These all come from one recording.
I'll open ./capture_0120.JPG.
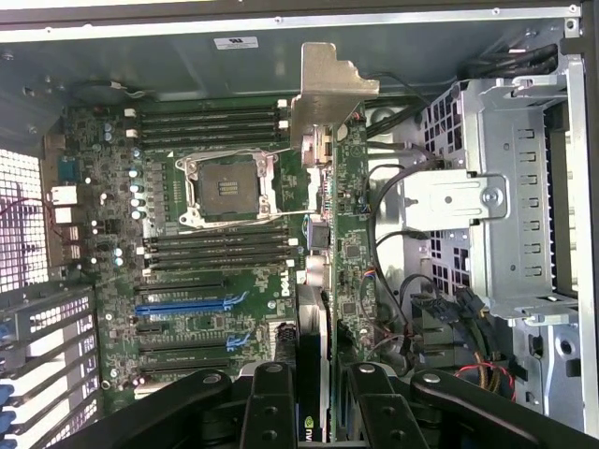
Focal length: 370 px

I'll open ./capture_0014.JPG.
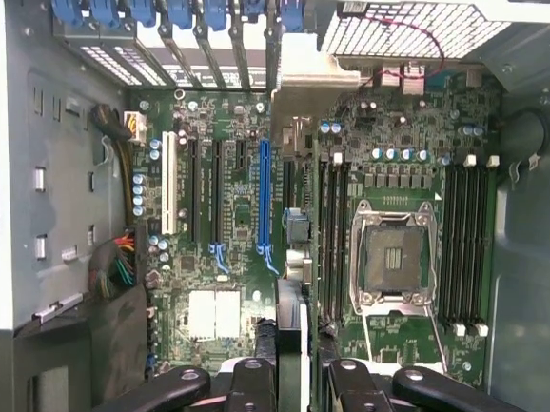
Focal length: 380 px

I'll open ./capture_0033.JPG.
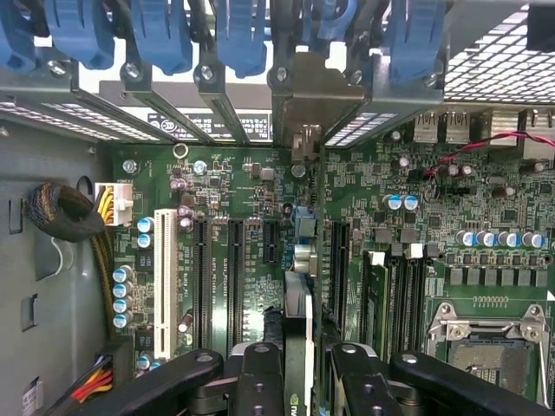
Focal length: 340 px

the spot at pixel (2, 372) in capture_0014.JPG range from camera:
183 millimeters
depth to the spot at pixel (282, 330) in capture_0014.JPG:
131 millimeters
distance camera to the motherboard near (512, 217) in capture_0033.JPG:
204 millimeters
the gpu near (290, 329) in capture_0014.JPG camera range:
131 millimeters
